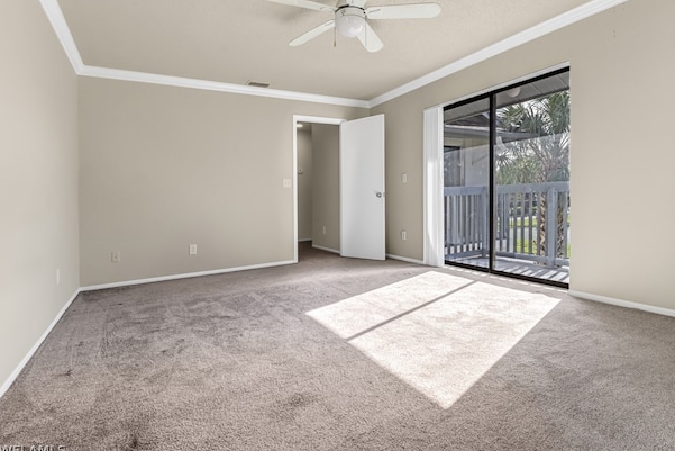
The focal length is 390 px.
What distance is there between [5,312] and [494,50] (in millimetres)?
4356

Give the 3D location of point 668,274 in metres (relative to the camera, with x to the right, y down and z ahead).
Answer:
(2.37, 0.35, 2.78)

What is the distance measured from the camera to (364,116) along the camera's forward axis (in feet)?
20.1

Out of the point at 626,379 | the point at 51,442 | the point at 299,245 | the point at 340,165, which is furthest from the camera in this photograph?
the point at 299,245

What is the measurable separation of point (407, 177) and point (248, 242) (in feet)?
7.59

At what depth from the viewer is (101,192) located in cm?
431

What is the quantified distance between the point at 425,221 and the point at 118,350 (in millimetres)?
3723

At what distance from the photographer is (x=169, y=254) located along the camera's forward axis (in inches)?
185

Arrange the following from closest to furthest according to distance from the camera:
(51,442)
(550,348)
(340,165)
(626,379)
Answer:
(51,442) → (626,379) → (550,348) → (340,165)

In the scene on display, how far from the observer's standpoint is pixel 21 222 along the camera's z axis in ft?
7.41

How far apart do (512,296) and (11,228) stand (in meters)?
3.56

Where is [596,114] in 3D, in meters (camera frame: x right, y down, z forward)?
(2.11, -0.90, 3.15)

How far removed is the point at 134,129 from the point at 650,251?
503cm

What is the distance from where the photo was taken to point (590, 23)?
314 centimetres

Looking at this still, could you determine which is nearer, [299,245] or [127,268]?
[127,268]

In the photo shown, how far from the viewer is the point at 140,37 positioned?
138 inches

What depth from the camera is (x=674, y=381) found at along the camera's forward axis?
1850 mm

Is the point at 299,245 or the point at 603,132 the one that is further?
the point at 299,245

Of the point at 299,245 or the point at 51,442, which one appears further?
the point at 299,245

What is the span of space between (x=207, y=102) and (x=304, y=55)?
1524 mm

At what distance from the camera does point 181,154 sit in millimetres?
4728

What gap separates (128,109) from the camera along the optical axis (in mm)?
4428

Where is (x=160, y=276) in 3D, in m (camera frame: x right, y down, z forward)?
(-2.06, 0.59, 4.65)
